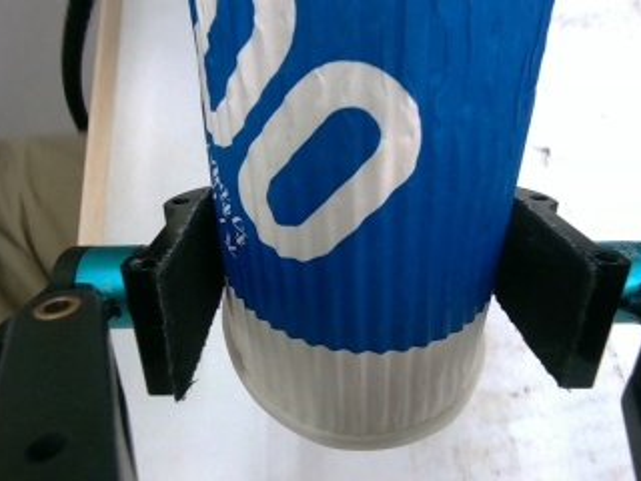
the spot at pixel column 501, row 261 vs the spot at pixel column 333, row 315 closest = the spot at pixel column 333, row 315
the spot at pixel column 133, row 51 distance from lens = 26 centimeters
depth at the spot at pixel column 185, row 359 = 9 centimeters
range to the spot at pixel column 293, row 311 = 9 centimeters
3D distance between the spot at pixel column 293, row 311 and the spot at pixel column 185, row 359 = 2 centimeters
the spot at pixel column 221, row 243 distance from lens = 9 centimeters
